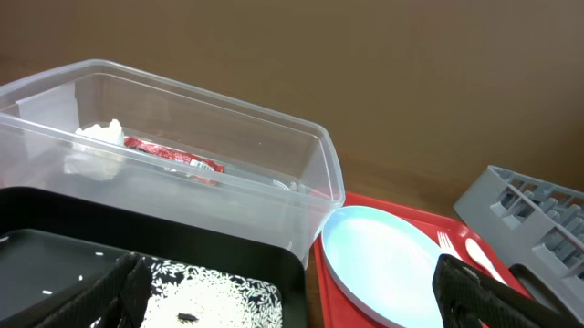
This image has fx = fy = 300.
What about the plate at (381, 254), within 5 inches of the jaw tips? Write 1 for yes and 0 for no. 0
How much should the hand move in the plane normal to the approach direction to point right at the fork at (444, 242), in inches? right 8.9 inches, down 8.9 inches
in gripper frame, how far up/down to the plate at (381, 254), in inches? down 7.8 inches
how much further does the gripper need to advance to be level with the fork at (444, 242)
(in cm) 27.4 centimetres
